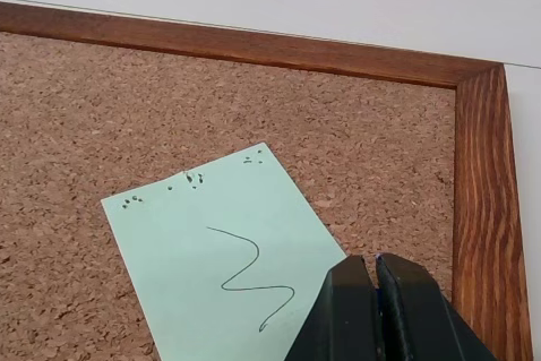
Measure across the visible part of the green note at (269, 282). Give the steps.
Physical span: about 5.2 cm
Opposite edges: (150, 327), (344, 254)
Span in pixels = sqrt((344 - 150)^2 + (327 - 254)^2) = 207 px
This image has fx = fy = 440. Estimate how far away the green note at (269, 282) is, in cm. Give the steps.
Depth = focal length * physical span / span in pixels = 440 * 5.2 / 207 = 11.1 cm
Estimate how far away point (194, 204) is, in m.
0.128
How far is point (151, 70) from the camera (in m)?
0.166
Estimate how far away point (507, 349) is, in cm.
10.1
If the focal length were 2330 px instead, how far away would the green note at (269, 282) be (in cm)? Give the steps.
Depth = focal length * physical span / span in pixels = 2330 * 5.2 / 207 = 58.5 cm
